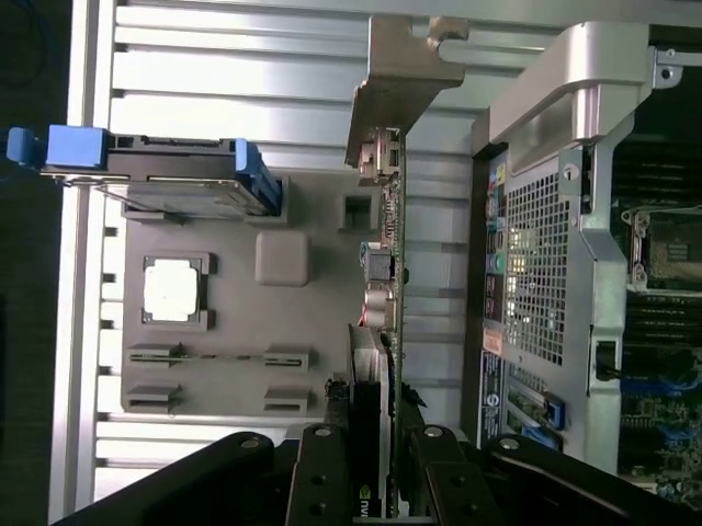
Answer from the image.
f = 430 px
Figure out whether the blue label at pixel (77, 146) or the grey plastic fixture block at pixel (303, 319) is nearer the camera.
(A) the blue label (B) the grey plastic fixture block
A
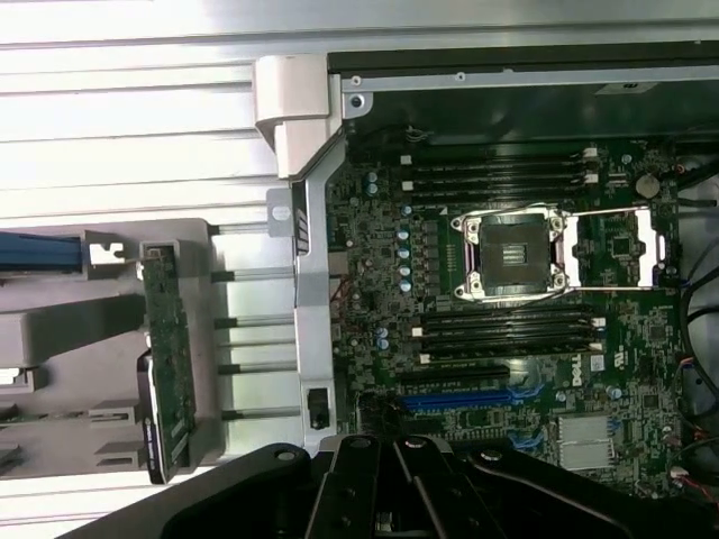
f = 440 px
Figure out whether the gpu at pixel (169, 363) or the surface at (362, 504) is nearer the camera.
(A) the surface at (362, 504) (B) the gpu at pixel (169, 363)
A
